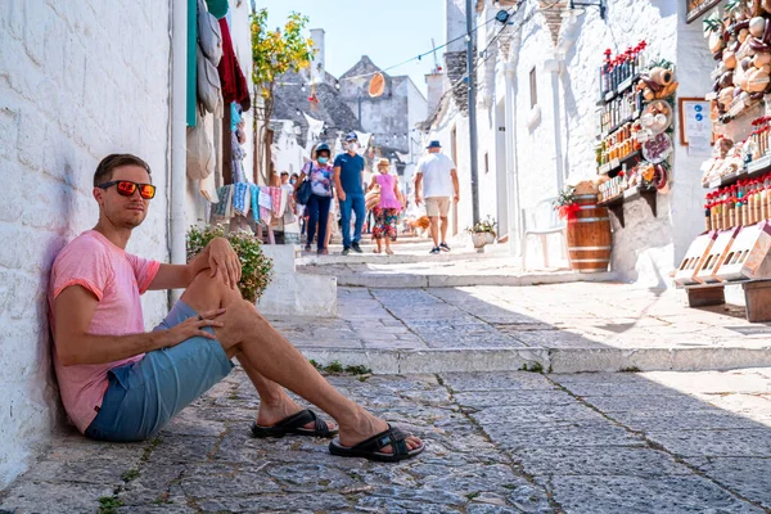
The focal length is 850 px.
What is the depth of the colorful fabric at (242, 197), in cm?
875.8
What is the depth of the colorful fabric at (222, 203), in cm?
851.6
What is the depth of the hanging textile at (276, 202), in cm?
1075.0
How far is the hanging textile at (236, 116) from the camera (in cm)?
958.6
